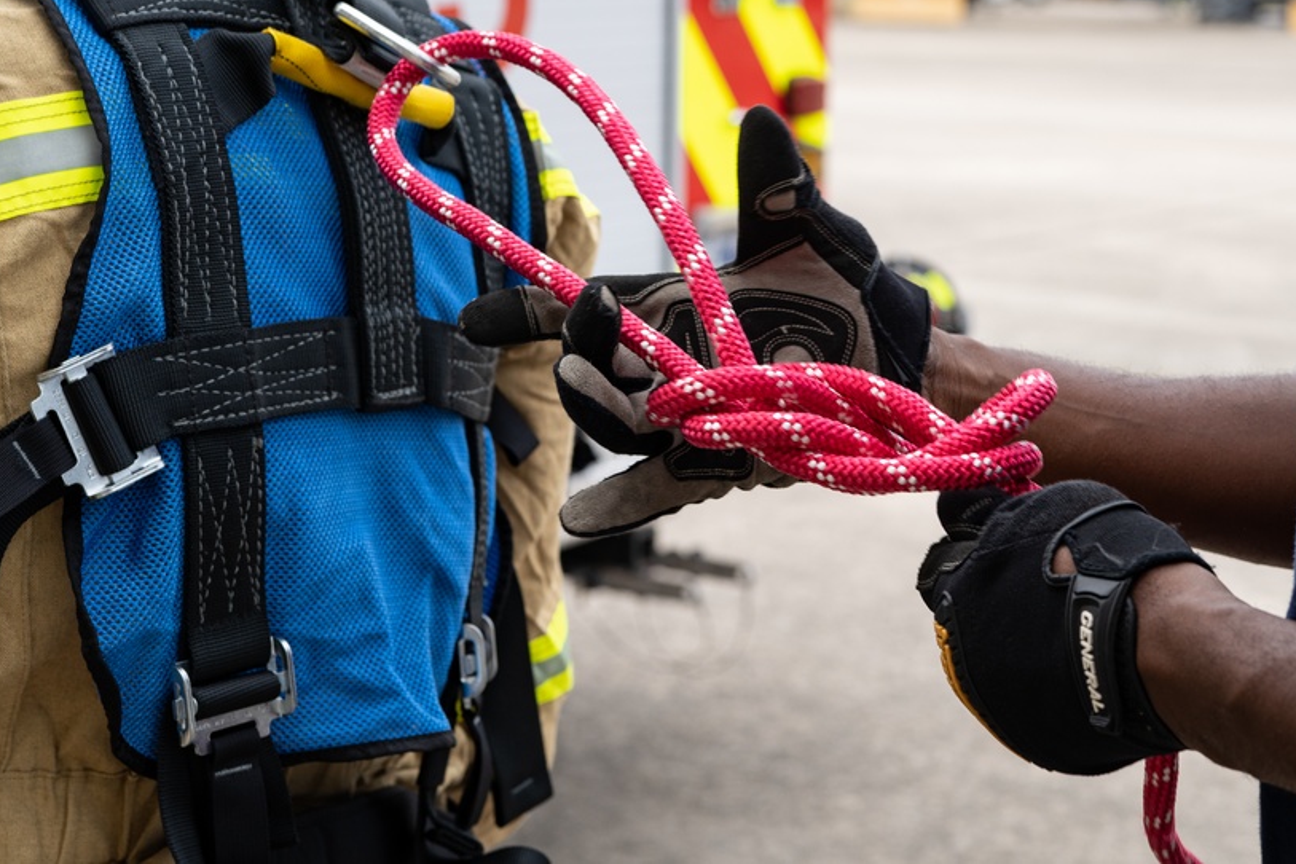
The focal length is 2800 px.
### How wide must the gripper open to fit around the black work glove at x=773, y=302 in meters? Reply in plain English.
Something like 0.10 metres.

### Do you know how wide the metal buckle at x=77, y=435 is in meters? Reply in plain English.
That'd be about 0.06 metres.

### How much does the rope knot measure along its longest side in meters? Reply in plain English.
Probably 0.16 metres.

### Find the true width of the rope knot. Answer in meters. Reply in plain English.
Maybe 0.05 metres.

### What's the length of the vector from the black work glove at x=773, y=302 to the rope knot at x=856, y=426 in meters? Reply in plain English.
That's roughly 0.12 metres.

